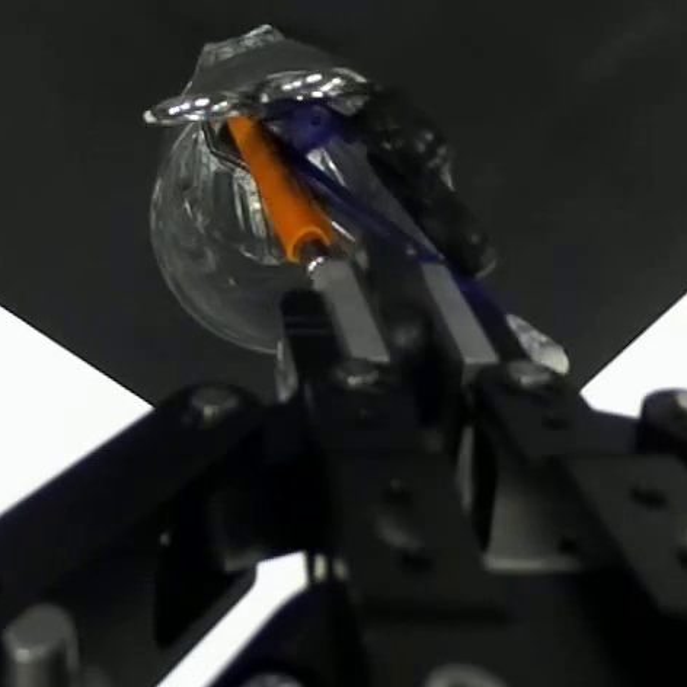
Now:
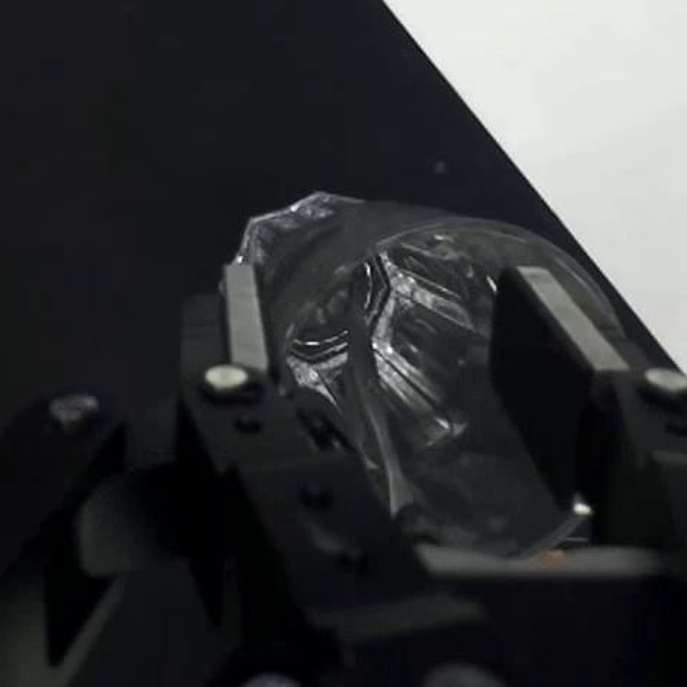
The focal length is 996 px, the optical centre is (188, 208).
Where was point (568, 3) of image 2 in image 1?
out of view
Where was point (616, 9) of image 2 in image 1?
out of view
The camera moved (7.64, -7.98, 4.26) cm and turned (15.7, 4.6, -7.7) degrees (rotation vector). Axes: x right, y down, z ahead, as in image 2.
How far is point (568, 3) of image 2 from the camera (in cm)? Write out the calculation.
Same point in image 1: out of view, so can't triangulate
Depth ≈ 31.7 cm
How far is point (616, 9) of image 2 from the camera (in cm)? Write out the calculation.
Same point in image 1: out of view, so can't triangulate
Depth ≈ 31.9 cm
